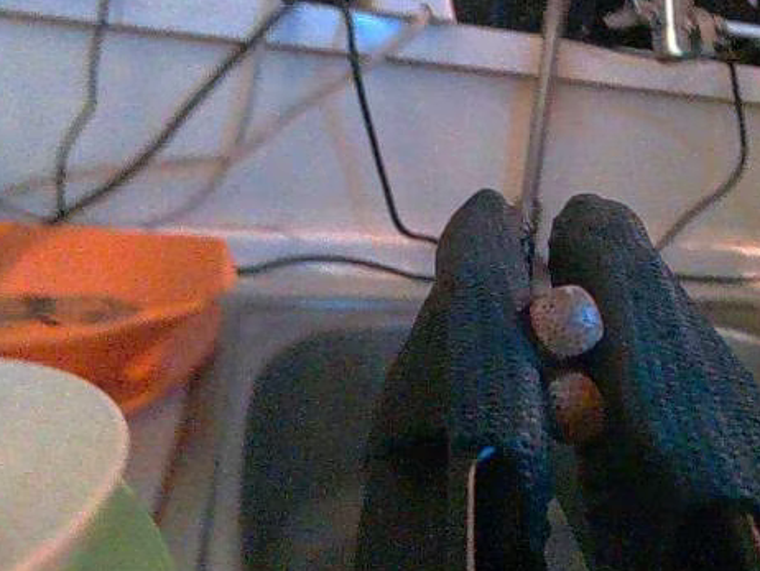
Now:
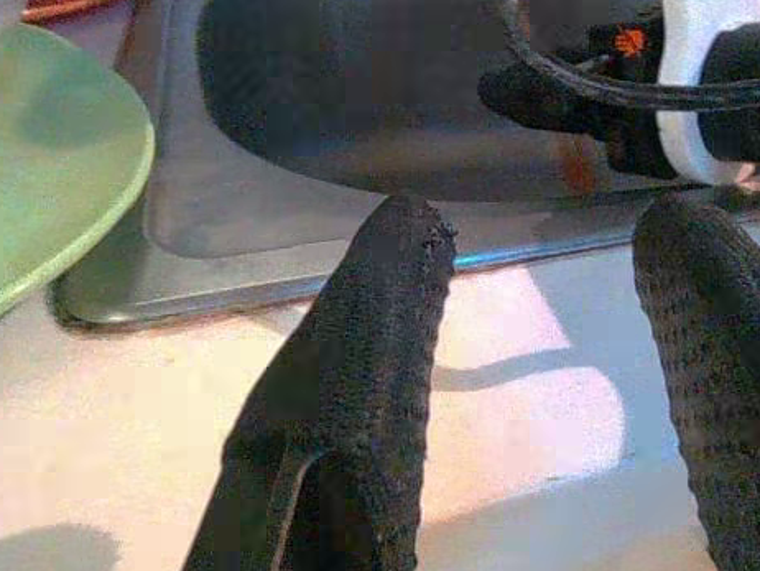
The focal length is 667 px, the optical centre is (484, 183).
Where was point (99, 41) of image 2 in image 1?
[155, 430]
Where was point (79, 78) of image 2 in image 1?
[132, 520]
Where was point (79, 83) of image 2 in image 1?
[131, 528]
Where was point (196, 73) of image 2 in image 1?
[241, 480]
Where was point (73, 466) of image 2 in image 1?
out of view
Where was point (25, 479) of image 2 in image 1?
out of view
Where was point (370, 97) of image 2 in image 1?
hidden
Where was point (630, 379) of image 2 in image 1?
out of view
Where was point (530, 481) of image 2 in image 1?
out of view
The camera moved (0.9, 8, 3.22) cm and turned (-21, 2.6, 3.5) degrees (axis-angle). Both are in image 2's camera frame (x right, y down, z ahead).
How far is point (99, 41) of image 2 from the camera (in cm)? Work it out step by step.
Match in image 1: (155, 430)
Lens distortion: small
Corrected for the turn = (155, 430) rotated by (21, -2.6, -3.5) degrees = (148, 197)
Shift in y = 197 − 41 = 156 px
Pixels from centre = 197 − 183 = 14 px
Depth = (focal length × move down − pixels from centre × move ahead) ÷ shift = (667 × 8 − 14 × 3.22) ÷ 156 = (5336 − 45.08) ÷ 156 = 5290.92 ÷ 156 = 33.9 cm
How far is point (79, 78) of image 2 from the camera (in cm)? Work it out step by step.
Match in image 1: (132, 520)
Lens distortion: small
Corrected for the turn = (132, 520) rotated by (21, -2.6, -3.5) degrees = (146, 274)
Shift in y = 274 − 78 = 196 px
Pixels from centre = 274 − 183 = 91 px
Depth = (focal length × move down − pixels from centre × move ahead) ÷ shift = (667 × 8 − 91 × 3.22) ÷ 196 = (5336 − 293.02) ÷ 196 = 5042.98 ÷ 196 = 25.7 cm
